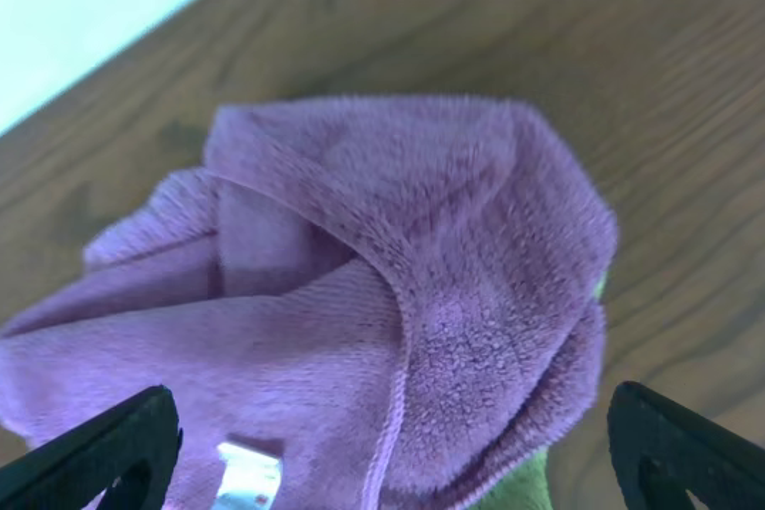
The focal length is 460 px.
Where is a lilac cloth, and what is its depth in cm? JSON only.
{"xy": [347, 276], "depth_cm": 14.4}
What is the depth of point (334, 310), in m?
0.142
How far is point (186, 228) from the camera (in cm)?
18.0
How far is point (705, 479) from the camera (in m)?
0.068
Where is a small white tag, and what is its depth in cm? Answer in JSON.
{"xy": [252, 479], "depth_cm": 16.3}
